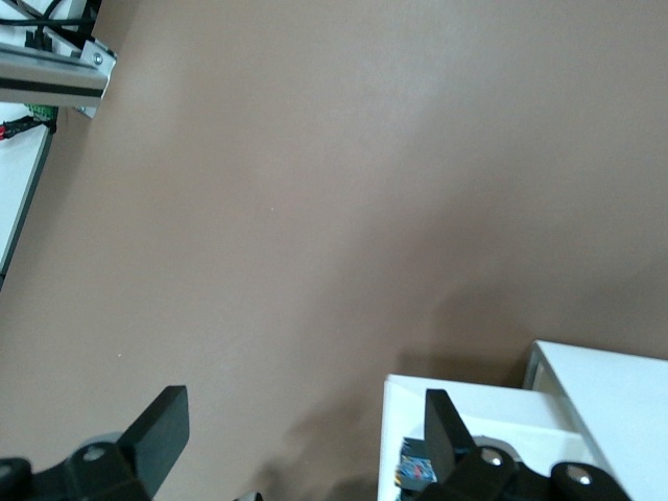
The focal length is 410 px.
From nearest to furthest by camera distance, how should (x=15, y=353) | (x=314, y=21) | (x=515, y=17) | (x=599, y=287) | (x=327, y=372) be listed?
(x=515, y=17)
(x=314, y=21)
(x=599, y=287)
(x=327, y=372)
(x=15, y=353)

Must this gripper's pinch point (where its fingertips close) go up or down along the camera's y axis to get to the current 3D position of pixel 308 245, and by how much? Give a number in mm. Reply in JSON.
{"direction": "up", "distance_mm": 67}

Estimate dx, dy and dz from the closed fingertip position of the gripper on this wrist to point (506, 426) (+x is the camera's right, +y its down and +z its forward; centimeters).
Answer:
(15.4, 8.7, 17.3)

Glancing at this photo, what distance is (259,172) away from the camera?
17.83 inches

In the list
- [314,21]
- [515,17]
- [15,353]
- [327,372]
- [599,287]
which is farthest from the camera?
[15,353]

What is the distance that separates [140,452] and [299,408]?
45.1cm

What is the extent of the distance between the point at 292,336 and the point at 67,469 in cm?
40.9

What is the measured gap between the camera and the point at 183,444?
0.471 ft

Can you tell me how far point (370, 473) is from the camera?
549mm

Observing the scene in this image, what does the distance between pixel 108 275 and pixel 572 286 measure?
0.563 metres

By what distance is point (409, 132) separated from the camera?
411 millimetres

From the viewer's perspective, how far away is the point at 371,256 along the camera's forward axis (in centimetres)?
45.8

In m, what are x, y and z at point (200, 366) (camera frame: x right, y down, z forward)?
(-0.185, 0.156, 0.548)

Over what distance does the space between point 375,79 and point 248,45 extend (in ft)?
0.447

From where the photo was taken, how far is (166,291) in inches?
20.53

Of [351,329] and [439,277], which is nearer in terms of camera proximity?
[439,277]

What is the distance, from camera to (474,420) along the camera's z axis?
13.42 inches

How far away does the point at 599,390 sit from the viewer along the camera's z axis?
1.190 feet

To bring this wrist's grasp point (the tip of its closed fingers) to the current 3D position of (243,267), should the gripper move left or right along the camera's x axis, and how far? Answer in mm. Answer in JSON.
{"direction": "left", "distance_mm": 102}

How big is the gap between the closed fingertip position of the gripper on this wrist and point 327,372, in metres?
0.362

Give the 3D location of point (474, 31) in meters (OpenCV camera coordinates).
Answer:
(0.129, -0.206, 0.375)

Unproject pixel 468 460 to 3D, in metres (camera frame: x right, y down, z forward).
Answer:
(0.034, 0.054, 0.104)

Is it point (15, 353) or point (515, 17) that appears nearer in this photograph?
point (515, 17)

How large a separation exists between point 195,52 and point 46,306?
1.355 feet

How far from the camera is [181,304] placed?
52.4 cm

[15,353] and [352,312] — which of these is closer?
[352,312]

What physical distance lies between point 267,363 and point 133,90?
36.4 centimetres
